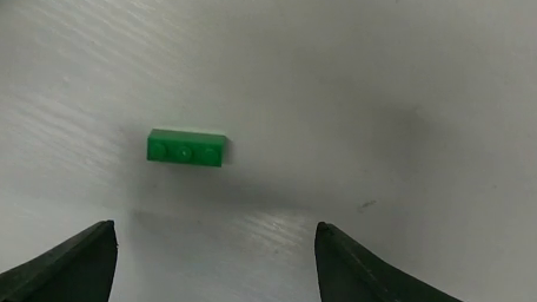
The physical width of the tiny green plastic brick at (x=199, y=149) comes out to 1.0 cm.
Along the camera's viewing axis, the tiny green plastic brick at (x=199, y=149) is 14.3 cm out.
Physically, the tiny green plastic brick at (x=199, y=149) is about 2.4 cm in length.
